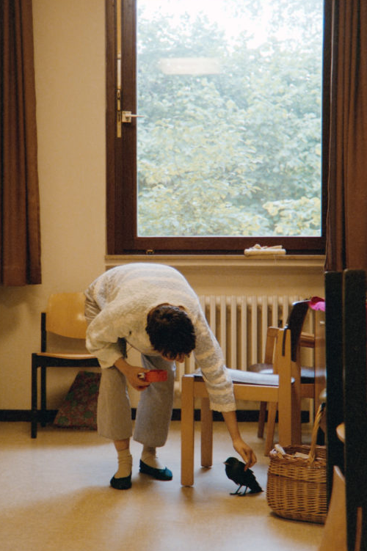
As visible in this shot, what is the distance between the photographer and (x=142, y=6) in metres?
3.58

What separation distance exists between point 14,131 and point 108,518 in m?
2.16

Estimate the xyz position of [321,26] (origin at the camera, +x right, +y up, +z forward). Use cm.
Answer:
(75, 136, 353)

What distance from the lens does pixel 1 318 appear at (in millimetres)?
3630

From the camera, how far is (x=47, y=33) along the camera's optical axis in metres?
3.59

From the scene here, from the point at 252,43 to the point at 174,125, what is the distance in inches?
24.3

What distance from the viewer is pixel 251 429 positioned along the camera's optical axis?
339cm

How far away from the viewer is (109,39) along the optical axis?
3.55 meters

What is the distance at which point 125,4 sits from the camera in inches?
140

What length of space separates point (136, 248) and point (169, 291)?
145cm

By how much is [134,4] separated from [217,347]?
219cm

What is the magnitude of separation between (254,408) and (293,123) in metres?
1.59

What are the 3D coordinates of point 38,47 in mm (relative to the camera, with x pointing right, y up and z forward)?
(-808, 1272, 3595)

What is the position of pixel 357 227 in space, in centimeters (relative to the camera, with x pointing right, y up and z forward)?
(89, 25, 329)

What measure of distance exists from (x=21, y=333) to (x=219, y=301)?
1.13 meters

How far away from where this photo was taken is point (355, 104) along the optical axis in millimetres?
3316

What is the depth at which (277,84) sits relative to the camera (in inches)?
140

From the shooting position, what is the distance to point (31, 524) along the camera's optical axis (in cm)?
206
